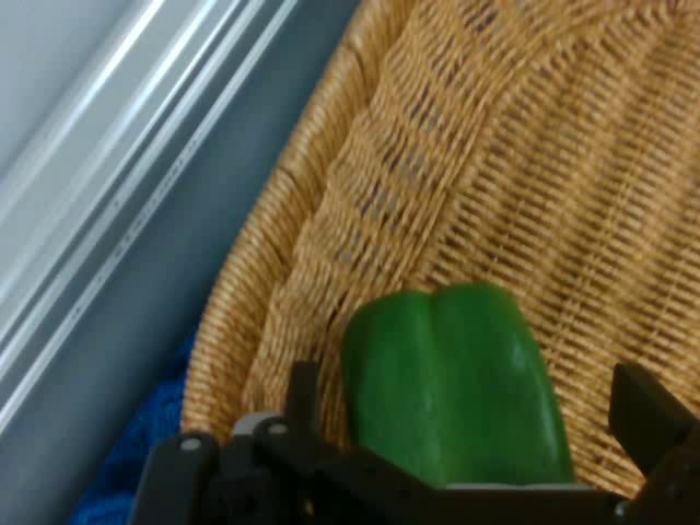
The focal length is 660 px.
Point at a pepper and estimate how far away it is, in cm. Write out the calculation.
Position in the image: (451, 398)
Opposite edges: (346, 402), (549, 380)
Size in the image = sqrt((549 - 346)^2 + (402 - 380)^2) = 204 px
Actual size: about 6.1 cm
Depth = focal length * actual size / size in the image = 660 * 6.1 / 204 = 19.7 cm
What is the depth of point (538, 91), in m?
0.28
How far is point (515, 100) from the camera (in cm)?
28.1
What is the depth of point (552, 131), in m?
0.28
